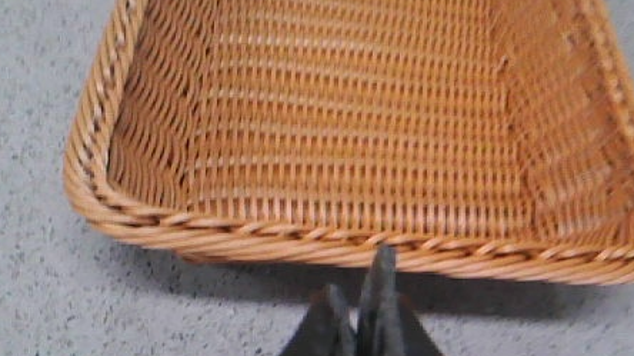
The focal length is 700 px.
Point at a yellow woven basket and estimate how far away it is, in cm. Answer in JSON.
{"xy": [344, 65], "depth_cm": 39.2}
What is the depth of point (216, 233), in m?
0.248
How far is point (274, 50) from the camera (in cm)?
39.2
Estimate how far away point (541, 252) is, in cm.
26.9
